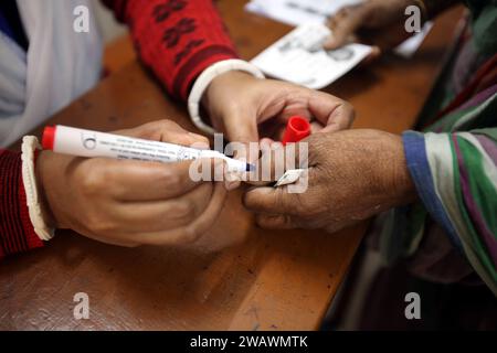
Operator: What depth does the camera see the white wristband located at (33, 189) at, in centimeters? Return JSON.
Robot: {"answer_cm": 31.6}
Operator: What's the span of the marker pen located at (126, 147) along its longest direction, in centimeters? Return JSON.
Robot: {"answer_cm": 11.7}
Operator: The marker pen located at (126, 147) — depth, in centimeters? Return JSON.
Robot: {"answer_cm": 29.1}
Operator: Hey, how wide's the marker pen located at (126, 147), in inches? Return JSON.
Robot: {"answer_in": 0.5}
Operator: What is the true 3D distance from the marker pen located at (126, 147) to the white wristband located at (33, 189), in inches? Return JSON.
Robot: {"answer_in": 2.8}
